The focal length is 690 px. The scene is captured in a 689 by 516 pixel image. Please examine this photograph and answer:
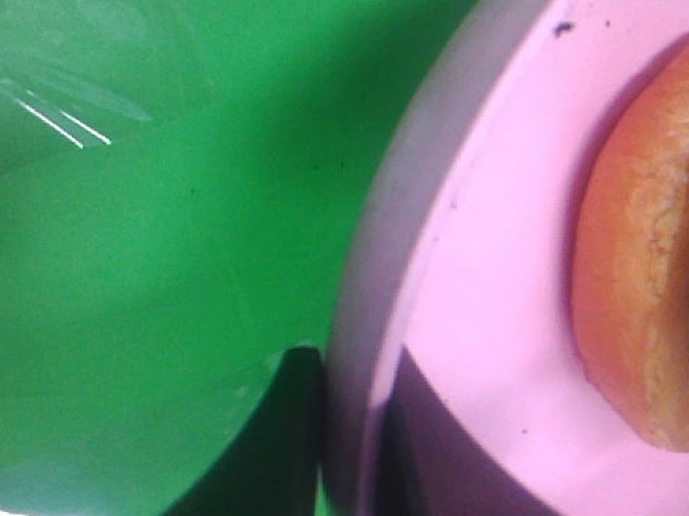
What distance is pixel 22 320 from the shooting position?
18.4 centimetres

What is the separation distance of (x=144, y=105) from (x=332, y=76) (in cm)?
5.8

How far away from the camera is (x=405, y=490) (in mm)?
77

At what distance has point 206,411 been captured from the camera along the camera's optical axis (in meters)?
0.22

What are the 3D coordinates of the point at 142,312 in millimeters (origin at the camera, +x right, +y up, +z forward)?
(-58, -16, 200)

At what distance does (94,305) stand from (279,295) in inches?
2.25

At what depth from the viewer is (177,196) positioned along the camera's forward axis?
19.6cm

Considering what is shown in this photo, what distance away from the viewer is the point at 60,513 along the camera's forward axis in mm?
206

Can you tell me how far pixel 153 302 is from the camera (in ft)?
0.66

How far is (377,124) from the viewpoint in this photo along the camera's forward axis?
8.71 inches

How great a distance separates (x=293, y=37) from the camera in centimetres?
19.8

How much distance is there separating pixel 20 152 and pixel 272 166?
70mm

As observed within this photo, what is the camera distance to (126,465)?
0.697 feet

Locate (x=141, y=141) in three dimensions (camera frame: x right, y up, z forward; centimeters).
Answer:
(-5.5, 3.2, 18.6)

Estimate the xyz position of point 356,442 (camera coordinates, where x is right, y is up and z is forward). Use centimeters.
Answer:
(0.2, -2.5, 9.5)

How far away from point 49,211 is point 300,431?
120 mm

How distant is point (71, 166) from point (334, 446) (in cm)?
11.7

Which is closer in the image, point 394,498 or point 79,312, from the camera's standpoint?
point 394,498

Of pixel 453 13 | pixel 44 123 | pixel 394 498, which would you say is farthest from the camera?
pixel 453 13

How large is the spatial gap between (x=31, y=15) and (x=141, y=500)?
0.474ft

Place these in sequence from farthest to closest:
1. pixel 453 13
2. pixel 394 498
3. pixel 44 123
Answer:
pixel 453 13, pixel 44 123, pixel 394 498

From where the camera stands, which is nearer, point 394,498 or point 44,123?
point 394,498

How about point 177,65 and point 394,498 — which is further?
point 177,65
